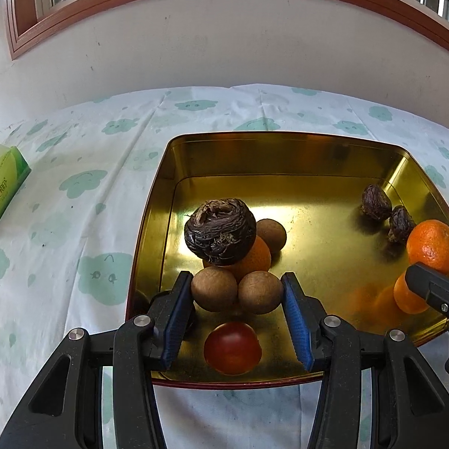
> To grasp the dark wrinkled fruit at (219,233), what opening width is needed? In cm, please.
3.3 cm
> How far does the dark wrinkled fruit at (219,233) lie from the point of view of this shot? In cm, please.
10.9 cm
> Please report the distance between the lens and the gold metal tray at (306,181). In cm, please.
21.6 cm
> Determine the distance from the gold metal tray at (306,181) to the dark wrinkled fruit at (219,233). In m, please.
0.139 m
